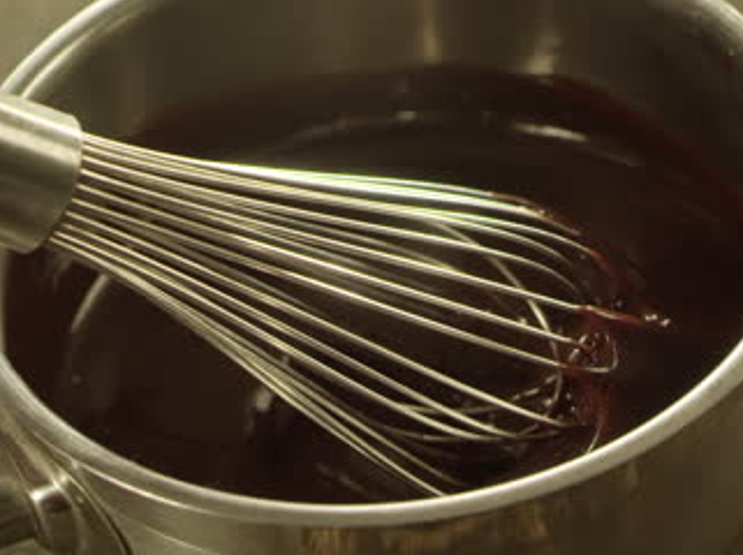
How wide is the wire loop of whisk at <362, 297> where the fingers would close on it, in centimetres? ~5.0 cm
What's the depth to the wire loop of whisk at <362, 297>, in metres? ~0.497 m
